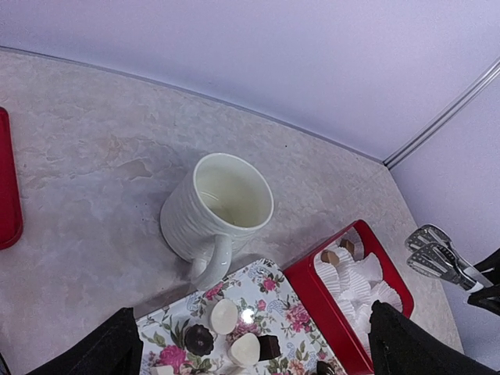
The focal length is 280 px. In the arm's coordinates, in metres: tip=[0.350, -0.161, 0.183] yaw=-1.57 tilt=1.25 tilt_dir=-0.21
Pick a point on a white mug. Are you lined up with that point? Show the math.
White mug: pixel (221, 203)
Going straight down, the gripper lands at: (150, 357)
Error right in the image ≈ 0.049 m
Error up in the image ≈ 0.176 m
Image right, in the arm's axes = (cos(yaw), sin(yaw)) = (cos(-1.57), sin(-1.57)) = (0.001, -1.000)
Image up, in the arm's axes = (-sin(yaw), cos(yaw)) = (1.000, 0.001)
Move = error right × image right + error up × image up = 0.049 × (0.001, -1.000) + 0.176 × (1.000, 0.001) = (0.176, -0.049) m
Goal = tip + move = (0.350, -0.161) + (0.176, -0.049) = (0.526, -0.210) m
Distance to move = √(0.176² + (-0.049)²) = 0.183 m
Lined up (within 0.02 m)? 0.183 ≥ 0.02, so no
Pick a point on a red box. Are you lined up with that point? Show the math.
Red box: pixel (311, 291)
Going straight down, the gripper lands at: (150, 357)
Error right in the image ≈ 0.166 m
Error up in the image ≈ 0.087 m
Image right, in the arm's axes = (cos(yaw), sin(yaw)) = (cos(-1.57), sin(-1.57)) = (0.001, -1.000)
Image up, in the arm's axes = (-sin(yaw), cos(yaw)) = (1.000, 0.001)
Move = error right × image right + error up × image up = 0.166 × (0.001, -1.000) + 0.087 × (1.000, 0.001) = (0.087, -0.166) m
Goal = tip + move = (0.350, -0.161) + (0.087, -0.166) = (0.437, -0.327) m
Distance to move = √(0.087² + (-0.166)²) = 0.187 m
Lined up (within 0.02 m)? 0.187 ≥ 0.02, so no
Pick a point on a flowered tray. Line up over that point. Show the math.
Flowered tray: pixel (271, 308)
Going straight down, the gripper lands at: (150, 357)
Error right in the image ≈ 0.134 m
Error up in the image ≈ 0.071 m
Image right, in the arm's axes = (cos(yaw), sin(yaw)) = (cos(-1.57), sin(-1.57)) = (0.001, -1.000)
Image up, in the arm's axes = (-sin(yaw), cos(yaw)) = (1.000, 0.001)
Move = error right × image right + error up × image up = 0.134 × (0.001, -1.000) + 0.071 × (1.000, 0.001) = (0.071, -0.134) m
Goal = tip + move = (0.350, -0.161) + (0.071, -0.134) = (0.421, -0.295) m
Distance to move = √(0.071² + (-0.134)²) = 0.152 m
Lined up before moving (within 0.02 m)? 0.152 ≥ 0.02, so no
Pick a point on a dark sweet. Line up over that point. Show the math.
Dark sweet: pixel (198, 339)
Going straight down, the gripper lands at: (150, 357)
Error right in the image ≈ 0.039 m
Error up in the image ≈ 0.021 m
Image right, in the arm's axes = (cos(yaw), sin(yaw)) = (cos(-1.57), sin(-1.57)) = (0.001, -1.000)
Image up, in the arm's axes = (-sin(yaw), cos(yaw)) = (1.000, 0.001)
Move = error right × image right + error up × image up = 0.039 × (0.001, -1.000) + 0.021 × (1.000, 0.001) = (0.021, -0.039) m
Goal = tip + move = (0.350, -0.161) + (0.021, -0.039) = (0.371, -0.200) m
Distance to move = √(0.021² + (-0.039)²) = 0.044 m
Lined up before moving (within 0.02 m)? 0.044 ≥ 0.02, so no
